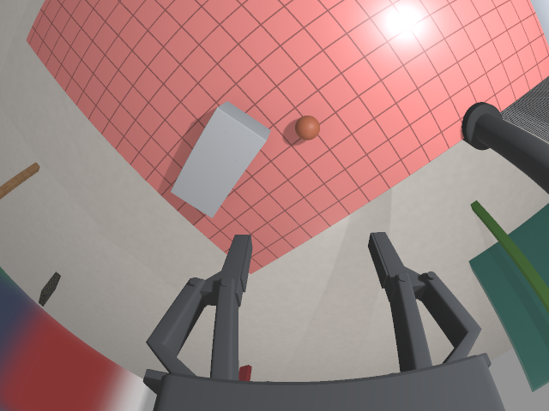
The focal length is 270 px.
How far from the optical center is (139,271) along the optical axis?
6.443 feet

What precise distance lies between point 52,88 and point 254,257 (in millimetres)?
1774

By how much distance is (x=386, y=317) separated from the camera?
1.995 metres

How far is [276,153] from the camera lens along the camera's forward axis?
1.509 ft

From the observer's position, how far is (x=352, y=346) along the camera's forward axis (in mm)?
2270

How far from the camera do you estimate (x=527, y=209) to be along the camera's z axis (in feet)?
4.378

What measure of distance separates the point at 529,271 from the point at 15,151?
3.522m

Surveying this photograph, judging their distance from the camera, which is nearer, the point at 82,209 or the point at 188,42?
the point at 188,42

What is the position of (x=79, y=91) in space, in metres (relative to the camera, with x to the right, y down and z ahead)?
(-0.405, -0.231, 0.419)

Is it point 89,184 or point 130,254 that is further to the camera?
point 130,254

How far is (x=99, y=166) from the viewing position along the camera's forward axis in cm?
149.4

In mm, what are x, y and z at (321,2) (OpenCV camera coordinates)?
(64, -306, 321)

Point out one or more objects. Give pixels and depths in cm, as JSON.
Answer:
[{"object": "ball", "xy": [307, 128], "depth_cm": 39.2}, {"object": "box", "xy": [220, 158], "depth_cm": 41.0}]

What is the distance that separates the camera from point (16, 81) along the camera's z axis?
1187 millimetres

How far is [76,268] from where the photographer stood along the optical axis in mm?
2107

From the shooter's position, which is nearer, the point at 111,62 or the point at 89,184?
the point at 111,62

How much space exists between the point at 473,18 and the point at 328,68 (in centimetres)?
28.3

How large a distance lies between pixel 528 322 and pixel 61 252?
146.31 inches
